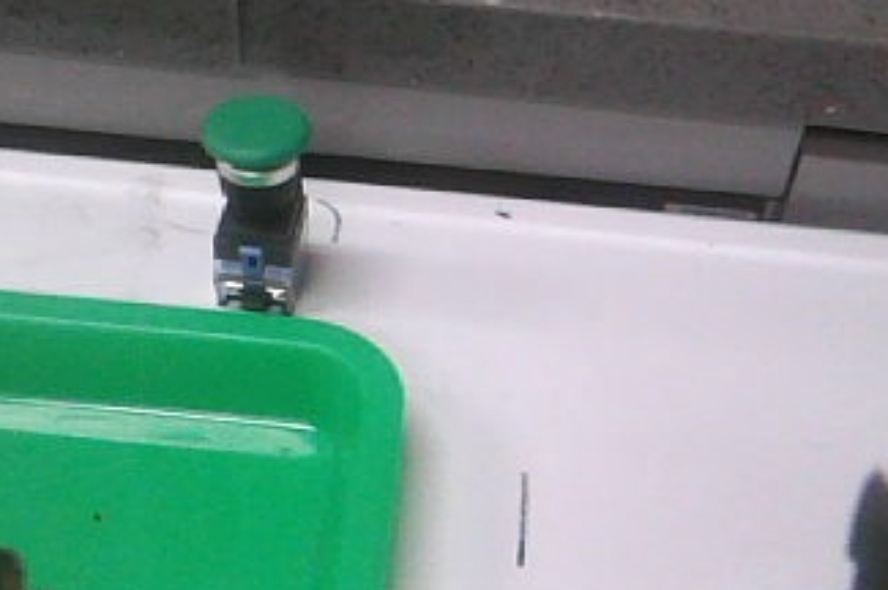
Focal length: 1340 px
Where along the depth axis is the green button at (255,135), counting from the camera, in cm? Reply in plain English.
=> From where the picture was taken, the green button at (255,135) is about 46.8 cm away.
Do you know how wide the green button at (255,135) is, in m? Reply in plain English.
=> The green button at (255,135) has a width of 0.037 m.
